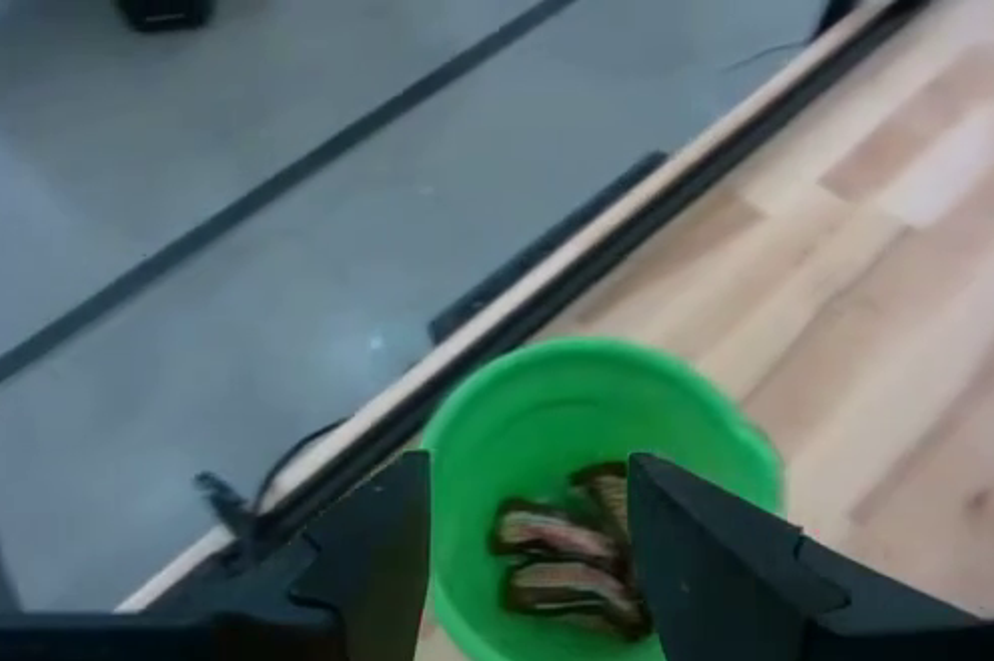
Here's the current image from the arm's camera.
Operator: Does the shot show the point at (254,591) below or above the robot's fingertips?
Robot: Below.
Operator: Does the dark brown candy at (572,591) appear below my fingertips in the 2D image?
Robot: Yes.
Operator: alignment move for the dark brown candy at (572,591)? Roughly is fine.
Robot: 0.05 meters to the right, 0.19 meters down.
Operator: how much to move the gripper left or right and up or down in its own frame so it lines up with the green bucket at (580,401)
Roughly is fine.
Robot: 0.05 meters to the right, 0.08 meters down.
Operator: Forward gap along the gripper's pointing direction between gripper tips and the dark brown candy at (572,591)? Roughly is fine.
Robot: 0.20 meters.
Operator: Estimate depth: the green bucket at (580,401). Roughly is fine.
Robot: 0.36 meters.
